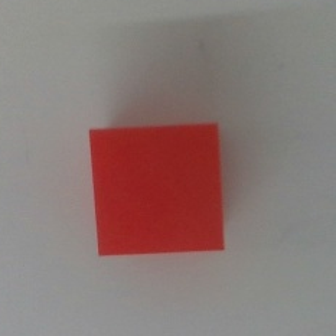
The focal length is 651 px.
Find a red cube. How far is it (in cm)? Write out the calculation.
Pixel: (157, 189)
Edges: (154, 125), (161, 252)
Size in the image = √((161 - 154)² + (252 - 125)²) = 127 px
True size ≈ 4.8 cm
Distance from the camera = focal length × true size / size in the image = 651 × 4.8 / 127 = 24.6 cm
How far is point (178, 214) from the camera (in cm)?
24.6
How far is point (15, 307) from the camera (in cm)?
30.1
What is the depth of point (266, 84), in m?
0.289
